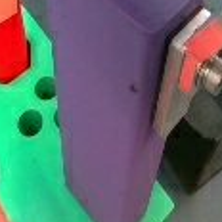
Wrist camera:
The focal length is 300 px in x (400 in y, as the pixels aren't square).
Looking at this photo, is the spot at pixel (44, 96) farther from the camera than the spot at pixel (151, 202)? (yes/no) yes
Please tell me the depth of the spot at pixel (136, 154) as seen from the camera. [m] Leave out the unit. 0.148
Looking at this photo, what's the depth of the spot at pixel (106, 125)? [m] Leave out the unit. 0.148
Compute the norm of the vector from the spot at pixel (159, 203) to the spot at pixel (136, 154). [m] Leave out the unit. 0.096
